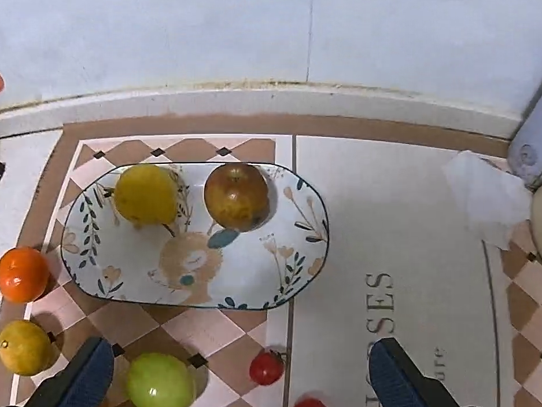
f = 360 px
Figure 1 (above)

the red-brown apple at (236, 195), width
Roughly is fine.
63 mm.
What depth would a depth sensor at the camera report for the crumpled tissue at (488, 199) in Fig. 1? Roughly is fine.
346 mm.
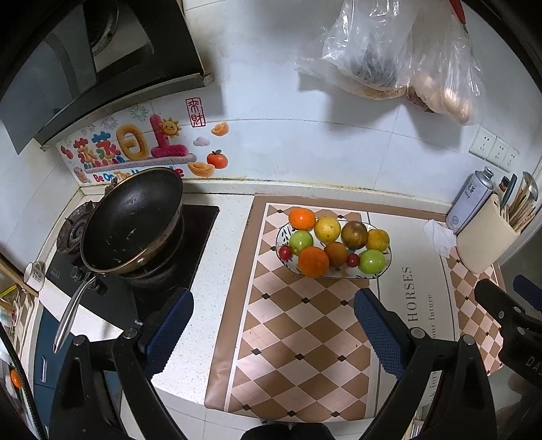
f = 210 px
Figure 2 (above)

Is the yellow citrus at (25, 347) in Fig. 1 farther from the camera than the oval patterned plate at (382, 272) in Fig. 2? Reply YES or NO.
NO.
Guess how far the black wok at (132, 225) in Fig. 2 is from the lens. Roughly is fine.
464 mm.
